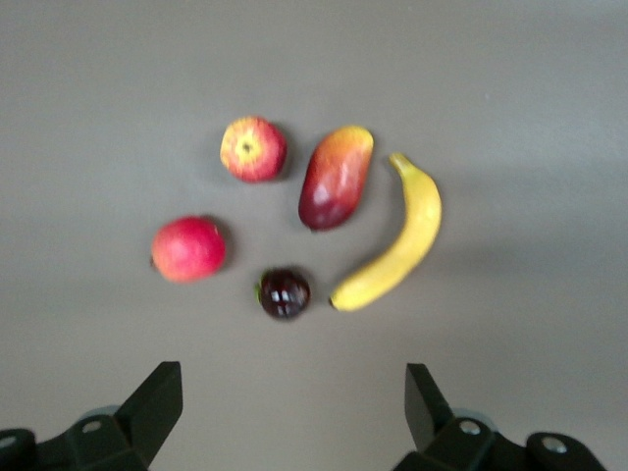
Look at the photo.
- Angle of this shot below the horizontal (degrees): 81 degrees
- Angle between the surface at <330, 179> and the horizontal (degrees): 4 degrees
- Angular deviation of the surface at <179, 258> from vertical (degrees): 76 degrees
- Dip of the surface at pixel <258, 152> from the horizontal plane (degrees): 7 degrees
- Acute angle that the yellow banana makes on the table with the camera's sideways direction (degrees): 68 degrees
